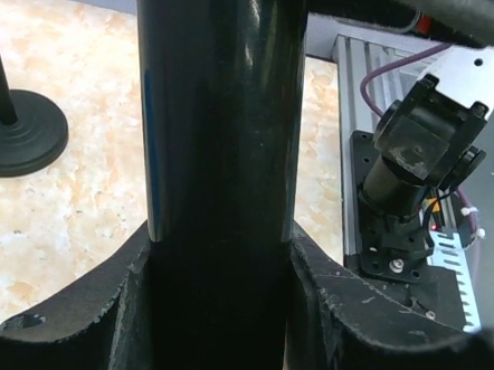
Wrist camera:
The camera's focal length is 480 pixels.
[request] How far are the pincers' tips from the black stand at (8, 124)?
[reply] 39.9 centimeters
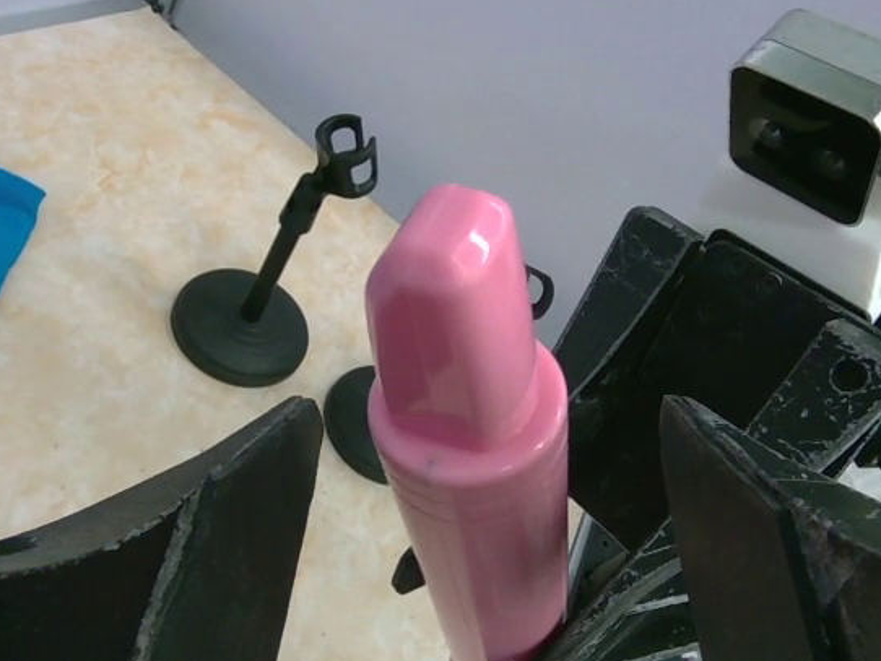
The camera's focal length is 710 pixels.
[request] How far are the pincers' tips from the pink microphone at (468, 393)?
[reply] 4.5 centimeters
